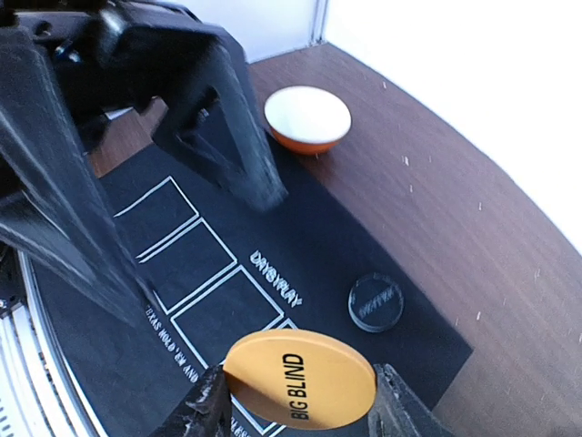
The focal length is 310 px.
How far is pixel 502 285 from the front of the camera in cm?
35.1

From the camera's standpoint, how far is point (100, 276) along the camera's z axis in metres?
0.066

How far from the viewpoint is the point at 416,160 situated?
458mm

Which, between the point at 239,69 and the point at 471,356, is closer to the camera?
the point at 239,69

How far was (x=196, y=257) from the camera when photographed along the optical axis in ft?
1.080

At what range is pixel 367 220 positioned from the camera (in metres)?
0.385

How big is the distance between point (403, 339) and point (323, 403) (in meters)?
0.247

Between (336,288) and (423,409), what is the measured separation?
0.265 m

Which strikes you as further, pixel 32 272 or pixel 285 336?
pixel 32 272

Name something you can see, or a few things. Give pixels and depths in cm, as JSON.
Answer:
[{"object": "black mat", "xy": [273, 246], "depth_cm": 34.5}, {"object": "red-and-white bowl", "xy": [308, 118], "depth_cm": 45.1}]

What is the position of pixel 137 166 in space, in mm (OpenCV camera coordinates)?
(-217, -69, 385)

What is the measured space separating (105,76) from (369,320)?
306mm

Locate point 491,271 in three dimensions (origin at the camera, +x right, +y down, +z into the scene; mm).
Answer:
(269, 76, 361)

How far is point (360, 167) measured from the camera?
1.427 feet

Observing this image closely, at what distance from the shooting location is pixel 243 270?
0.325m

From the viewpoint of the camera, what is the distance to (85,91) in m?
0.097

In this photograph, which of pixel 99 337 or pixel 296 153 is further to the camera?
pixel 296 153

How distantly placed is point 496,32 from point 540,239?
0.351 m
